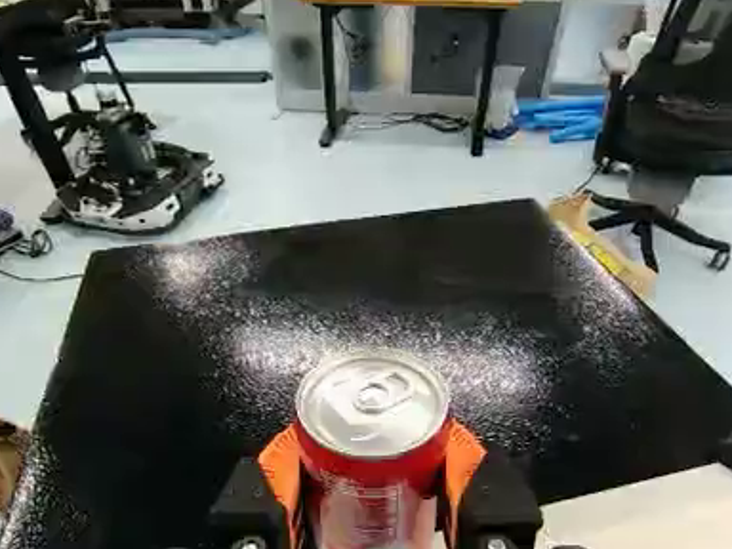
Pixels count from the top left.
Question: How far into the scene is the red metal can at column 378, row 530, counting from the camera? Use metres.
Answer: 0.16 m

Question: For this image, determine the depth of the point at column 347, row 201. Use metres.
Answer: 2.29 m

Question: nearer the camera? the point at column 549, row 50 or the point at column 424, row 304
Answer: The point at column 424, row 304

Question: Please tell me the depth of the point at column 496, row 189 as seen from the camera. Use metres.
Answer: 2.39 m

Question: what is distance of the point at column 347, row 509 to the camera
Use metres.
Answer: 0.16 m

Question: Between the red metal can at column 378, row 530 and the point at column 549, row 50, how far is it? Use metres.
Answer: 3.31 m

